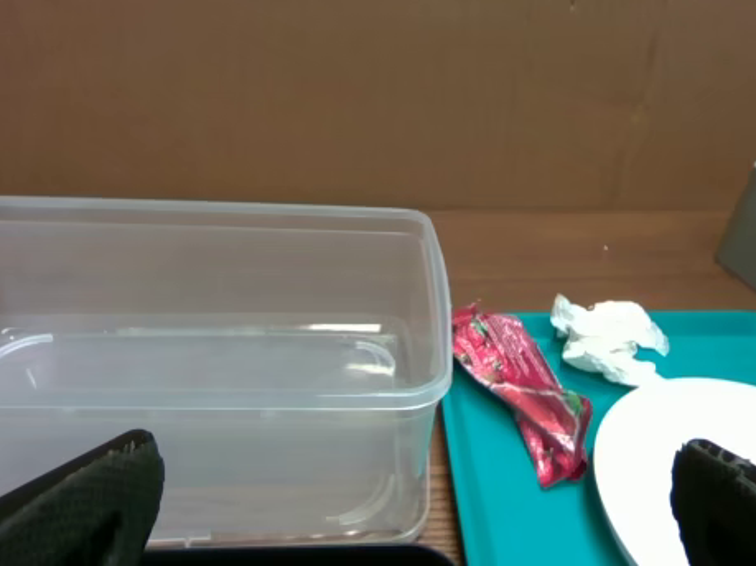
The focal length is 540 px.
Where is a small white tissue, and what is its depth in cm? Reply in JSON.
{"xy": [610, 328], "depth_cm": 38.1}
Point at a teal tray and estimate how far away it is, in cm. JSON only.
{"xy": [529, 525], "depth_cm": 27.4}
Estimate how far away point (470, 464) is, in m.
0.304
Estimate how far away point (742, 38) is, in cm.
57.2
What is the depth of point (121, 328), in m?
0.386
